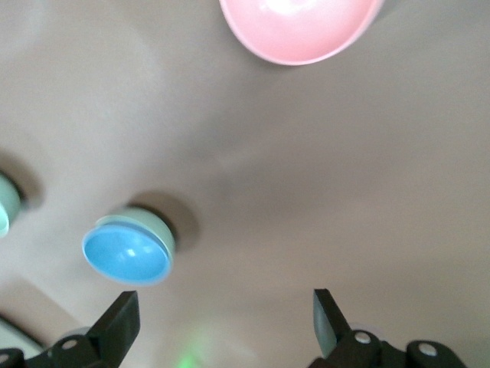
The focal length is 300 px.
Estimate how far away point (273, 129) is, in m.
0.372
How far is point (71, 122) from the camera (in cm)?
42.9
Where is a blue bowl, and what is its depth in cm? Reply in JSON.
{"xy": [123, 251], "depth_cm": 49.9}
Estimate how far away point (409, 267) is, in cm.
45.4
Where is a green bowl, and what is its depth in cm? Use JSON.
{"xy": [11, 201], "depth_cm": 48.8}
